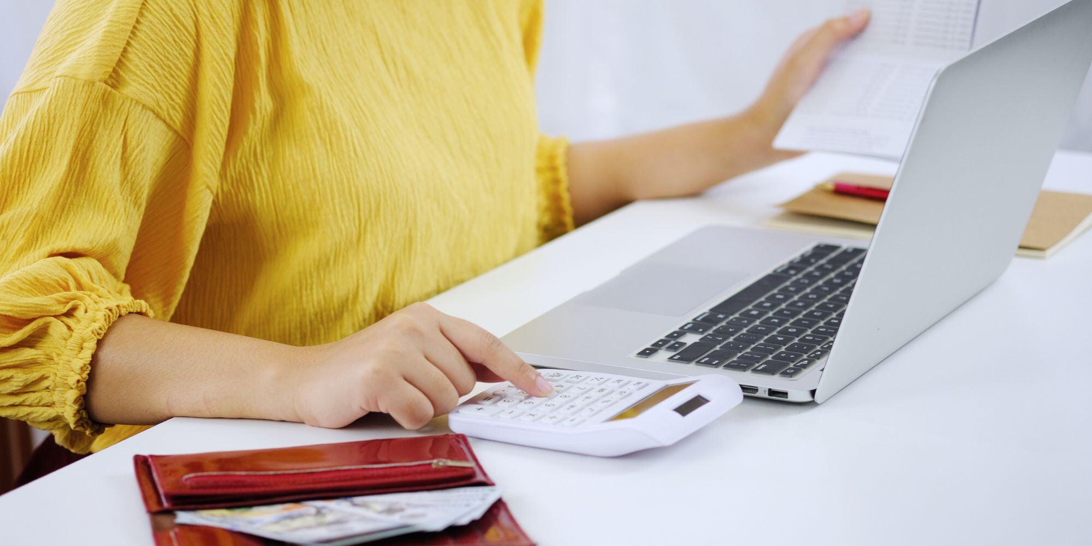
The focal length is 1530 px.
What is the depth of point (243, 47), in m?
0.964
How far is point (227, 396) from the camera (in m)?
0.821
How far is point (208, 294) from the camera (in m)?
1.017
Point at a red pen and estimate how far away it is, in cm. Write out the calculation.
Pixel: (857, 190)
Opposite edges: (824, 184), (886, 195)
Apparent span = sqrt((886 - 824)^2 + (195 - 184)^2) = 63 px
True span ≈ 5.2 cm
Distance from the camera = focal length * true span / apparent span = 1530 * 5.2 / 63 = 126.3 cm
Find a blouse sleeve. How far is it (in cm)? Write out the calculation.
Pixel: (552, 188)
Opposite edges: (550, 136), (553, 237)
Apparent span = sqrt((553 - 550)^2 + (237 - 136)^2) = 101 px
True span ≈ 8.7 cm
Distance from the camera = focal length * true span / apparent span = 1530 * 8.7 / 101 = 131.8 cm
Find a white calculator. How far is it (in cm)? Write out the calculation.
Pixel: (596, 410)
Opposite edges: (447, 421), (740, 399)
Apparent span = sqrt((740 - 447)^2 + (421 - 399)^2) = 294 px
True span ≈ 15.3 cm
Distance from the camera = focal length * true span / apparent span = 1530 * 15.3 / 294 = 79.6 cm
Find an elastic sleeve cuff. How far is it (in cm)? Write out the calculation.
Pixel: (81, 369)
Opposite edges: (61, 445), (106, 301)
Apparent span = sqrt((106 - 61)^2 + (445 - 301)^2) = 151 px
True span ≈ 8.3 cm
Distance from the camera = focal length * true span / apparent span = 1530 * 8.3 / 151 = 84.1 cm
